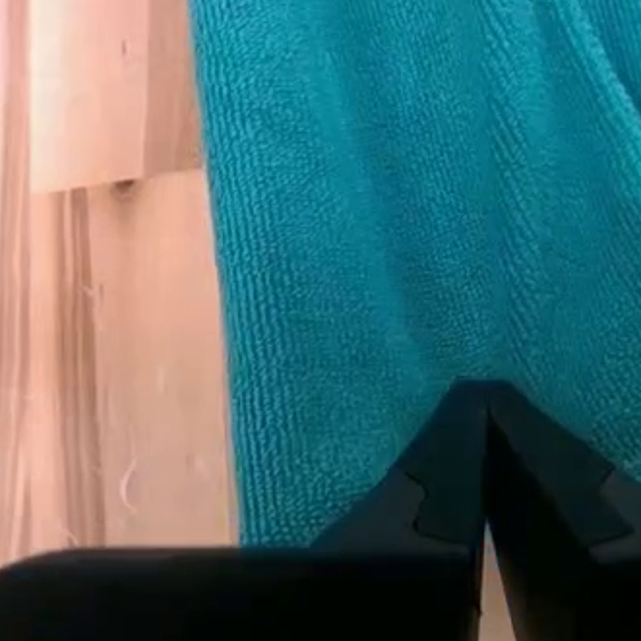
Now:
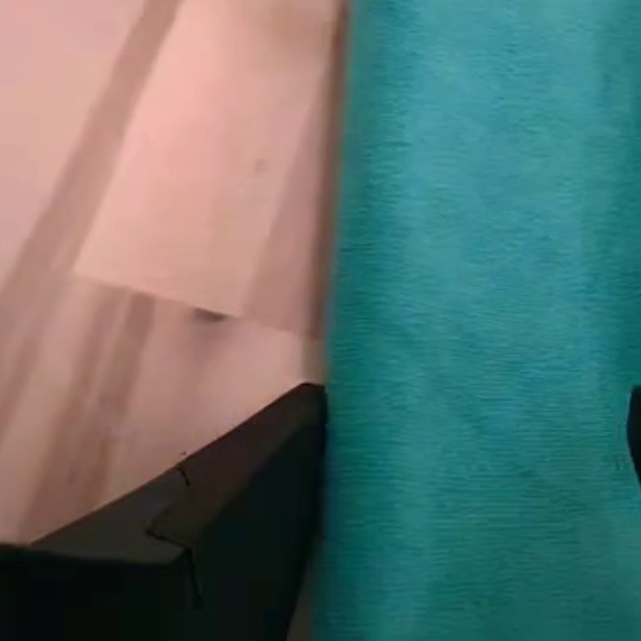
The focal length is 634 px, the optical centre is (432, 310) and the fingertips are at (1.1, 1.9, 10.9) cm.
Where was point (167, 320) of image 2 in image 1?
[97, 199]
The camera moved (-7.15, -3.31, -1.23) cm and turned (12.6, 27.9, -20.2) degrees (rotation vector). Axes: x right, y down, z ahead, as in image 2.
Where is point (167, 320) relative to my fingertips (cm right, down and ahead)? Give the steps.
In image 1: (97, 199)
Lens distortion: small
With the camera's turn undone = (97, 199) rotated by (-12.6, -27.9, 20.2) degrees = (-373, 91)
Shift in x = -373 - 167 = -540 px
Pixels from centre = -373 - 432 = -805 px
Depth = (focal length * move right - pixels from centre * move ahead) / shift = (634 * (-7.15) - (-805) * (-1.23)) / (-540) = (-4533.1 - 990.15) / (-540) = -5523.25 / (-540) = 10.2 cm
Right of the camera = (x - centre x) * depth / focal length = (167 - 432) * 10.2 / 634 = -4.3 cm
Down from the camera = (y - centre y) * depth / focal length = (320 - 310) * 10.2 / 634 = 0.2 cm
From the fingertips = (right, down, depth) - fingertips = (-4.3, 0.2, 10.2) - (1.1, 1.9, 10.9) = (-5.4, -1.7, -0.7) cm
Between the fingers? no
